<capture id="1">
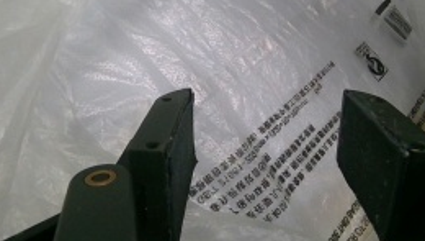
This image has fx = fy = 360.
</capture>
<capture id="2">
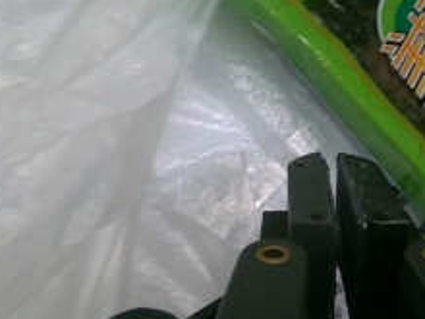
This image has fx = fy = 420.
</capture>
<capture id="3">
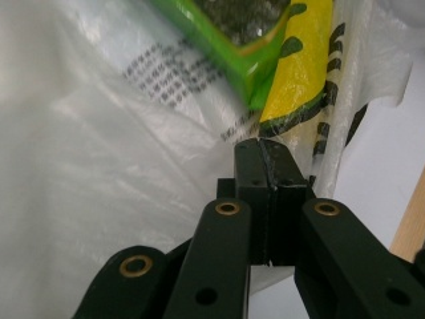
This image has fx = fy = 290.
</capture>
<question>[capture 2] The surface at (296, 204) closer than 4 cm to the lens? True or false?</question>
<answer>False</answer>
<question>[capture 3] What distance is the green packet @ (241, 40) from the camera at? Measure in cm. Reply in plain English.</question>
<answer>Estimated at 13.8 cm.</answer>
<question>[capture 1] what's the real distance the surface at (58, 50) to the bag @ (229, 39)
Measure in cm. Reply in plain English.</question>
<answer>About 7.2 cm, straight-line.</answer>
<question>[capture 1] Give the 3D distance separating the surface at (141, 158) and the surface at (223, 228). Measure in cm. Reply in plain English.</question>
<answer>Around 6.2 cm.</answer>
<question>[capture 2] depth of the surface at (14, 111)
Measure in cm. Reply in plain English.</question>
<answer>Approximately 12.2 cm.</answer>
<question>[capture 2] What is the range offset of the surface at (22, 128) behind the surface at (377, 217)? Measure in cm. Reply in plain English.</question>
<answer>by 4.7 cm</answer>
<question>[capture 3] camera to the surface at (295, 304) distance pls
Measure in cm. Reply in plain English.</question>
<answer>Looks like 12.4 cm.</answer>
